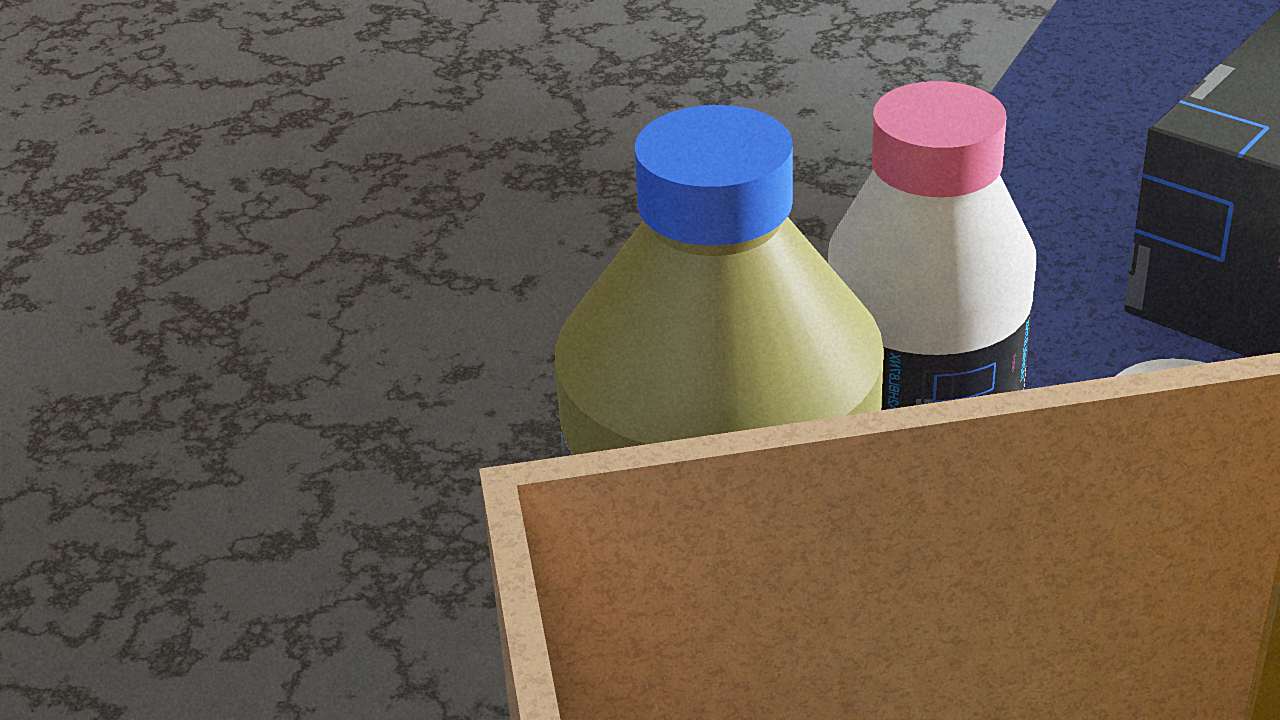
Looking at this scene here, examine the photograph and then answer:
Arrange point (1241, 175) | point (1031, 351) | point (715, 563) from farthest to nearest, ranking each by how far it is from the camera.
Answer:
1. point (1031, 351)
2. point (1241, 175)
3. point (715, 563)

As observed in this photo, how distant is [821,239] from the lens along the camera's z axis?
5.964 feet

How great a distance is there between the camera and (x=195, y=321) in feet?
5.76

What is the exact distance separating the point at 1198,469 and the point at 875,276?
0.10 metres

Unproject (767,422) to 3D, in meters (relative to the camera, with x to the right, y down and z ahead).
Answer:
(0.024, 0.012, 0.367)

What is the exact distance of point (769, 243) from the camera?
0.37 metres

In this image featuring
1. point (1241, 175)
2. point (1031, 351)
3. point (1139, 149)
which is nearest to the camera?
point (1241, 175)

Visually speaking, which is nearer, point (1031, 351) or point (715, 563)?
point (715, 563)

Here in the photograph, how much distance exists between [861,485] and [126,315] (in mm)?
1499

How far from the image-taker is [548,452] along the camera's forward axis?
5.201ft

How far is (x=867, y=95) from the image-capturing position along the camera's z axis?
6.662 feet

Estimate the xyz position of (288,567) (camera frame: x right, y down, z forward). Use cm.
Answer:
(-27.2, 16.1, 148.8)

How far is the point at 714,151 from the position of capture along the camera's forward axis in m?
0.36

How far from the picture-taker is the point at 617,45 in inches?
84.39

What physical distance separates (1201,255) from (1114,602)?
0.624 feet

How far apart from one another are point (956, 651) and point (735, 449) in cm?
7.6

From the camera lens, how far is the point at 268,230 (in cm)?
187.2

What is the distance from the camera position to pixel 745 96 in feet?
6.69

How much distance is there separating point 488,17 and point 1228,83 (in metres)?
1.72

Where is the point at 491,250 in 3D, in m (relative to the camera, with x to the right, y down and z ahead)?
(-0.141, -0.104, 1.827)

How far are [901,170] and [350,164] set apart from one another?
5.182 feet

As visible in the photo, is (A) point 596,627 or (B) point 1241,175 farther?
(B) point 1241,175

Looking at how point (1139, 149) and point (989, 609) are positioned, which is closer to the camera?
point (989, 609)
